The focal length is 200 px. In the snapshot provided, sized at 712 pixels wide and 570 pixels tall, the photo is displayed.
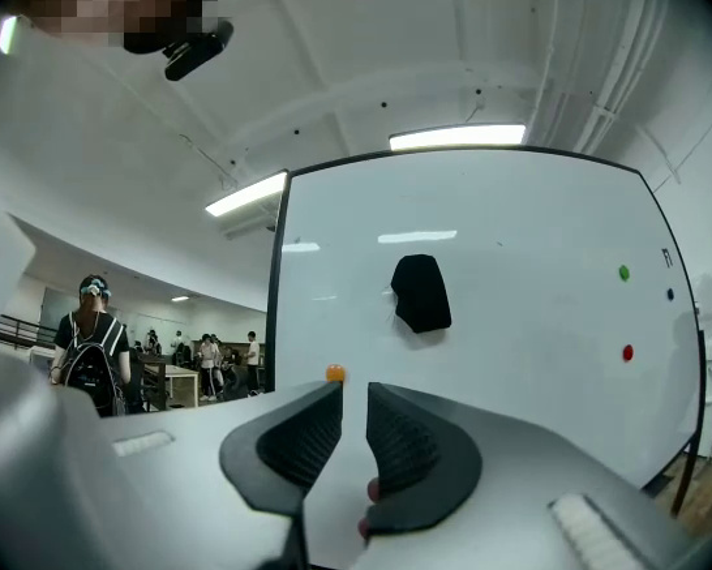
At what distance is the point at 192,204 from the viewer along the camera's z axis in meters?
2.823

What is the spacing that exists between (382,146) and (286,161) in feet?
4.512

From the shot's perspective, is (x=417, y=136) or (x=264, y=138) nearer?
(x=417, y=136)

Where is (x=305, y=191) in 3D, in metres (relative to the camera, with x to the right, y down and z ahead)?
(-0.115, -0.216, 0.420)

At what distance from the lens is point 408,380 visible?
26.9 centimetres

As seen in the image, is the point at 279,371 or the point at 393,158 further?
the point at 393,158

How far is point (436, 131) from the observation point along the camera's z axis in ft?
4.507

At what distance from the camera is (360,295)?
32.2 cm

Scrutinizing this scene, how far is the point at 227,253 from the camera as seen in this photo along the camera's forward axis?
3.744 meters

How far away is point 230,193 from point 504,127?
2.875 m

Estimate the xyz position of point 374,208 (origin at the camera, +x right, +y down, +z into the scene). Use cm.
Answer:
(3.7, -15.0, 36.7)

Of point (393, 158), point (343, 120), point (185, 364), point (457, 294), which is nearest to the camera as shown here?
point (457, 294)

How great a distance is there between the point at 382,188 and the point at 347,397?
1.279 ft

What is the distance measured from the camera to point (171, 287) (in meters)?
2.838

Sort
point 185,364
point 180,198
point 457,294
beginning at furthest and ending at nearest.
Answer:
point 185,364 > point 180,198 > point 457,294

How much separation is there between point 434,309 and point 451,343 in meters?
0.064

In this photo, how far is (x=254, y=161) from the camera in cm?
238.9

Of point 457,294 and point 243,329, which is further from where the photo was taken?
point 243,329

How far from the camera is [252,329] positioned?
14.896 feet

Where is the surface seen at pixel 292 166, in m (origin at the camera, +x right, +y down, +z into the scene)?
(-0.932, -1.757, 2.582)

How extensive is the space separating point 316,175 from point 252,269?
4629mm

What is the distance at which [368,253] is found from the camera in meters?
0.341

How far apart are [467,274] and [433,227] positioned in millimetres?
102
